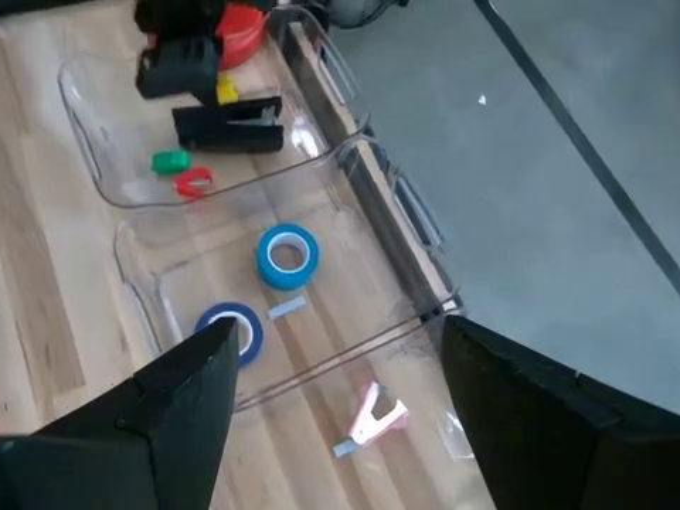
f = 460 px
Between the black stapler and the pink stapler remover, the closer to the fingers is the pink stapler remover.
